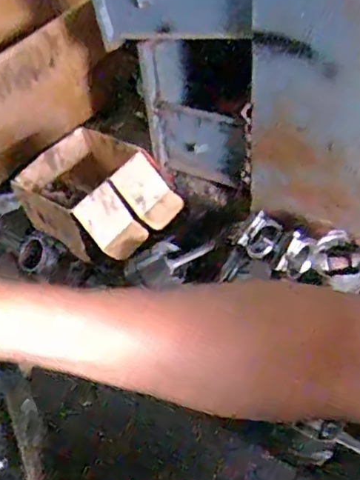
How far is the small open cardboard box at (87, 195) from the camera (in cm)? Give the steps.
Opposite edges: (47, 149), (134, 253)
Physical span ~ 28.5 cm
Span in the image = sqrt((134 - 47)**2 + (253 - 149)**2) = 136 px
Focal length ~ 540 px
Distance = focal length * physical span / span in the image = 540 * 28.5 / 136 = 113.2 cm
